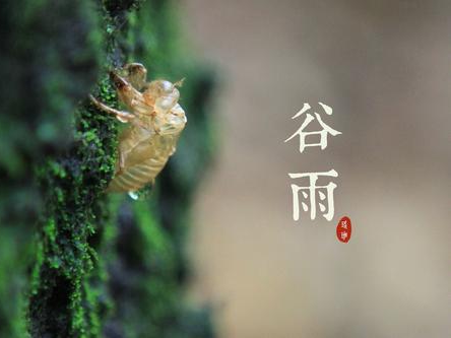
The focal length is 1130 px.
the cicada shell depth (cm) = 24.8
